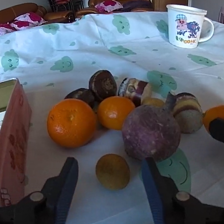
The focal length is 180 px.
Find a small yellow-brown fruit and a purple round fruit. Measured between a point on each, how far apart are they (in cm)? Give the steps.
Small yellow-brown fruit: pixel (112, 172), depth ~ 12.9 cm
Purple round fruit: pixel (151, 132), depth ~ 13.0 cm
Difference across the image ~ 4.1 cm
Depth difference = 13.0 - 12.9 = 0.1 cm
Distance = sqrt(difference across the image**2 + depth difference**2) = sqrt(4.1**2 + 0.1**2) = 4.1 cm
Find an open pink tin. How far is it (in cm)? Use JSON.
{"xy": [13, 139], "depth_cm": 14.4}
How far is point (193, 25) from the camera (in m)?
0.337
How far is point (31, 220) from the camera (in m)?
0.059
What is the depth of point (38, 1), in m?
3.281
